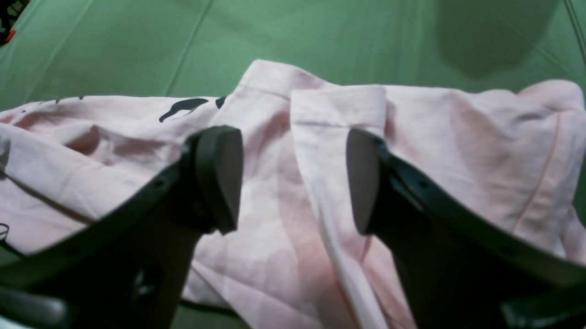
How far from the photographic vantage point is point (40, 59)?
357 millimetres

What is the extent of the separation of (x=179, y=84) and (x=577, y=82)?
0.342 metres

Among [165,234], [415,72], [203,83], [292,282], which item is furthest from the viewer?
[203,83]

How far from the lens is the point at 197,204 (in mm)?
85

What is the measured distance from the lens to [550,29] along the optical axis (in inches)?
7.71

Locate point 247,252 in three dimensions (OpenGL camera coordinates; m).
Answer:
(-0.031, -0.058, -0.166)

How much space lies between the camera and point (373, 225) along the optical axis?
3.50 inches

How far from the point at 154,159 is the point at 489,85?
0.876 ft

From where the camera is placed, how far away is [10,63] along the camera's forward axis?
1.216 feet

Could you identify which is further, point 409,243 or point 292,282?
point 292,282

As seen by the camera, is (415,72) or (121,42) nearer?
(415,72)

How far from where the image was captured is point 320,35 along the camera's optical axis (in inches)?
9.85

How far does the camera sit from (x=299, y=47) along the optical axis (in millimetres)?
250

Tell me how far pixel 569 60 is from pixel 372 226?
0.224m

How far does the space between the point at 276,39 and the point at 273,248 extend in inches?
8.34

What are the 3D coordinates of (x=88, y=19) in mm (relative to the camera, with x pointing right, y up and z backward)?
(-310, 220, -373)

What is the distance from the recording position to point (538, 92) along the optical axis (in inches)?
5.30
